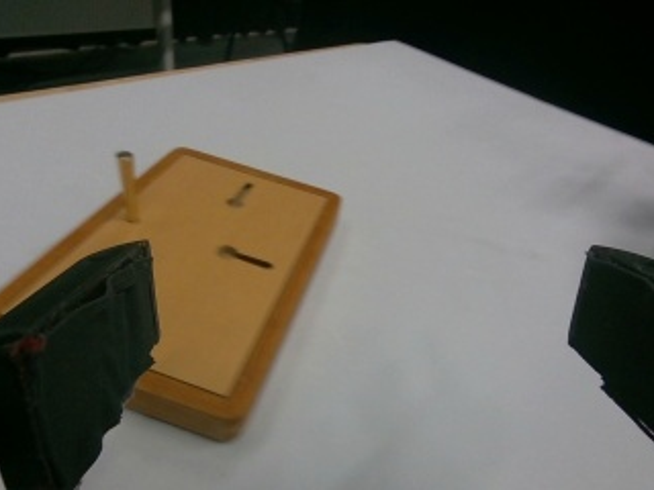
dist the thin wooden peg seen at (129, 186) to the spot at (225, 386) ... 118 millimeters
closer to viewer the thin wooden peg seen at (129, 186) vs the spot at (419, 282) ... the thin wooden peg seen at (129, 186)
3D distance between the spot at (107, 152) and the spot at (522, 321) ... 308 millimeters
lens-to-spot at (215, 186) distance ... 277 millimeters
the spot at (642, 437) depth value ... 217 millimeters
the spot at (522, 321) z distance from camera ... 264 millimeters
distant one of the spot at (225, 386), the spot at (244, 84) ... the spot at (244, 84)
